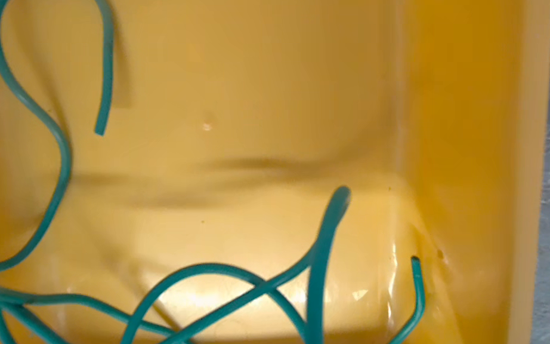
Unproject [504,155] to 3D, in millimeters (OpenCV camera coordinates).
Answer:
(47, -3, 76)

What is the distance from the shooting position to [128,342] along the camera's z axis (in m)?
0.16

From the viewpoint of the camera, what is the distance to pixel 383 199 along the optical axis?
14.0 cm

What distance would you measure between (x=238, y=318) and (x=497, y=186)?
0.362ft

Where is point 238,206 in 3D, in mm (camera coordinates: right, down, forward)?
(-12, 11, 148)

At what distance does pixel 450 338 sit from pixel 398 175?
51mm

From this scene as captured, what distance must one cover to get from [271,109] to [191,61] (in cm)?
3.0

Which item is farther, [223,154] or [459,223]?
[223,154]

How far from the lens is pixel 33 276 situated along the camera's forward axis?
157mm

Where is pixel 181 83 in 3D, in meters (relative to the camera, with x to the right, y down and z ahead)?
(-0.030, -0.028, 0.139)

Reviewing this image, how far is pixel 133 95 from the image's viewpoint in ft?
0.47

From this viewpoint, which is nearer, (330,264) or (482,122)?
(482,122)

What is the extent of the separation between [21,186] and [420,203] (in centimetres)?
13.7

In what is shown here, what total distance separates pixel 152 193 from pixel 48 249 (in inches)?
1.69

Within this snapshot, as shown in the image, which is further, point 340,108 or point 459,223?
point 340,108

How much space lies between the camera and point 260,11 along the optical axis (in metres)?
0.13

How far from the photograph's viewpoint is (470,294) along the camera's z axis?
0.10 meters

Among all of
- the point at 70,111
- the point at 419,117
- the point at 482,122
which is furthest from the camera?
the point at 70,111

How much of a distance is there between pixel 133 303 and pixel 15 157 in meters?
0.06

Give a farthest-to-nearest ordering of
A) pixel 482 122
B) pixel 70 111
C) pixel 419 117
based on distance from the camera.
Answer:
pixel 70 111, pixel 419 117, pixel 482 122

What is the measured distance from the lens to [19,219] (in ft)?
0.50

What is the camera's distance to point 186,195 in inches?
5.85

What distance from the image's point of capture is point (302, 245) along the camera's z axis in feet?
0.48
